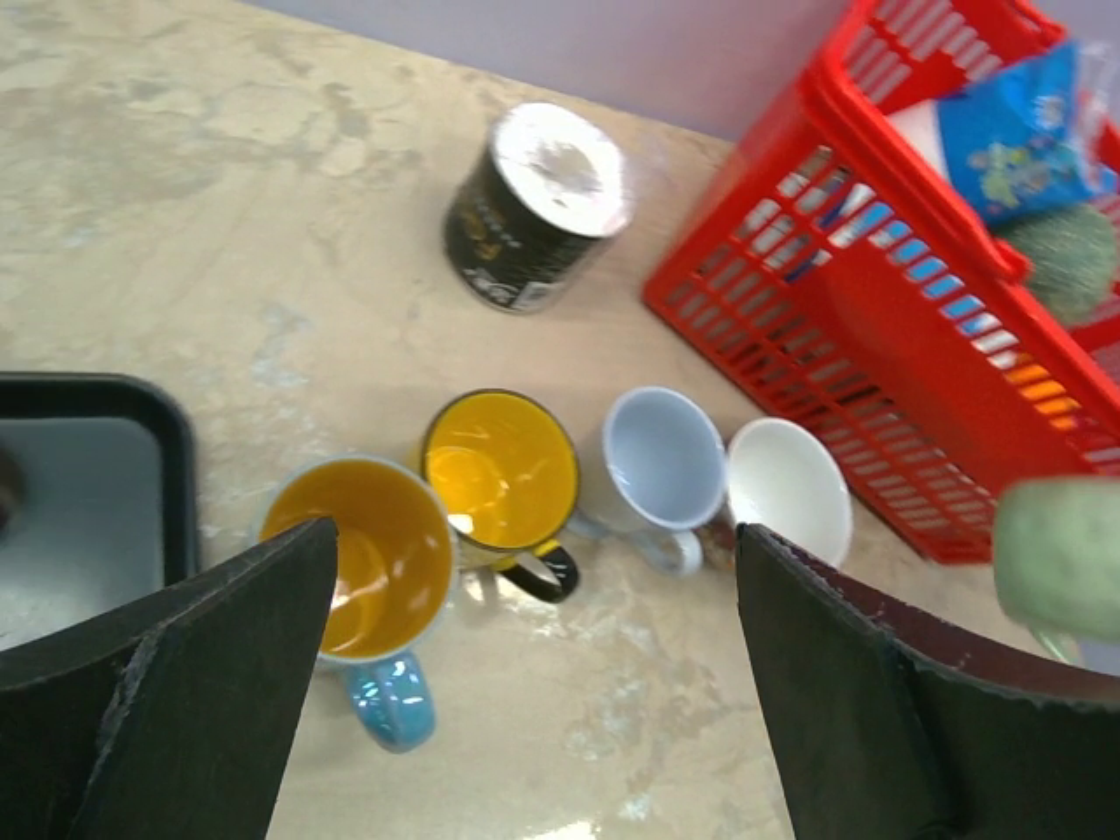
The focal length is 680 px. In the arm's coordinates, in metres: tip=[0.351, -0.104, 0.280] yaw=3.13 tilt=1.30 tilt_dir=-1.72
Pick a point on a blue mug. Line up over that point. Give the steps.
Blue mug: pixel (394, 581)
Spot straight below the gripper: (329, 654)
Error right in the image ≈ 0.025 m
Error up in the image ≈ 0.036 m
Image right, in the arm's axes = (cos(yaw), sin(yaw)) = (cos(3.13), sin(3.13)) = (-1.000, 0.012)
Image up, in the arm's axes = (-sin(yaw), cos(yaw)) = (-0.012, -1.000)
Move = error right · image right + error up · image up = 0.025 · (-1.000, 0.012) + 0.036 · (-0.012, -1.000) = (-0.025, -0.036) m
New position = tip + move = (0.351, -0.104) + (-0.025, -0.036) = (0.326, -0.140) m
Distance to move = √((-0.025)² + (-0.036)²) = 0.044 m
Lined up already (within 0.02 m)? 0.044 ≥ 0.02, so no
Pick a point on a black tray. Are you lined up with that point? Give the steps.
Black tray: pixel (98, 525)
Spot straight below the gripper: (329, 654)
Error right in the image ≈ -0.119 m
Error up in the image ≈ 0.054 m
Image right, in the arm's axes = (cos(yaw), sin(yaw)) = (cos(3.13), sin(3.13)) = (-1.000, 0.012)
Image up, in the arm's axes = (-sin(yaw), cos(yaw)) = (-0.012, -1.000)
Move = error right · image right + error up · image up = -0.119 · (-1.000, 0.012) + 0.054 · (-0.012, -1.000) = (0.118, -0.055) m
New position = tip + move = (0.351, -0.104) + (0.118, -0.055) = (0.469, -0.159) m
Distance to move = √(0.118² + (-0.055)²) = 0.130 m
Lined up (within 0.02 m)? 0.130 ≥ 0.02, so no
